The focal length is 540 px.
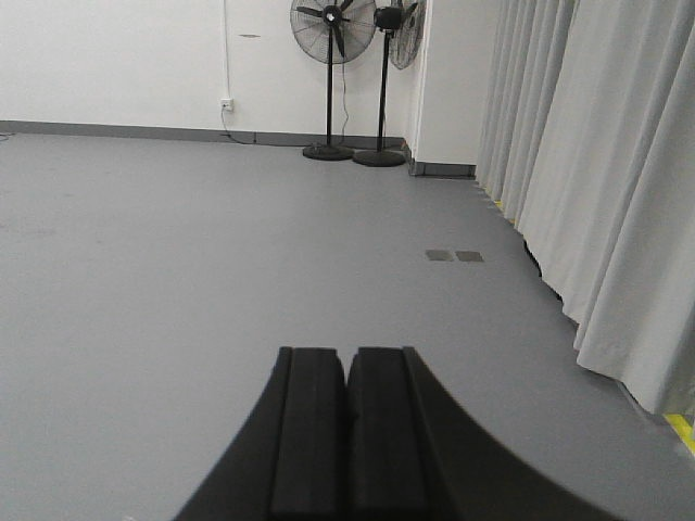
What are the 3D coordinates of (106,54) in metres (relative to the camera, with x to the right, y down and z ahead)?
(-1.756, -1.373, 3.930)

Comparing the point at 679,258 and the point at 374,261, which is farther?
the point at 374,261

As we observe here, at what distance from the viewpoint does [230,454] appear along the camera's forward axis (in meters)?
0.090

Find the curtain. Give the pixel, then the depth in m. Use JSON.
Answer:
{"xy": [592, 195], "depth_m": 1.848}

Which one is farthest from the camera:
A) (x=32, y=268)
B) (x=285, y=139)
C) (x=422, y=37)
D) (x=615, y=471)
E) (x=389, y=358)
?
(x=285, y=139)

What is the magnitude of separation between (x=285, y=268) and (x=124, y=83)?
2.621 m

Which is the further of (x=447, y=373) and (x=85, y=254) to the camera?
(x=85, y=254)

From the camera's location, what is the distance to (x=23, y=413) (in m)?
1.391

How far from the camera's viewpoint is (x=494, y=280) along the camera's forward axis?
7.228ft

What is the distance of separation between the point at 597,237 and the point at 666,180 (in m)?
0.412

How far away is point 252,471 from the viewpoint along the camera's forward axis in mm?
86

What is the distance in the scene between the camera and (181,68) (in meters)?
3.977

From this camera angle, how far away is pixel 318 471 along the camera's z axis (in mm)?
86

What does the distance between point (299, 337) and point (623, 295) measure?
971 mm

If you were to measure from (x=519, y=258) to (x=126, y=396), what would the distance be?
169.5cm

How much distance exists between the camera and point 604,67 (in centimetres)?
173.5

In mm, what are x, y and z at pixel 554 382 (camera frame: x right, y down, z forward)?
(610, 414, 1609)

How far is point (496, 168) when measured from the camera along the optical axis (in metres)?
2.976
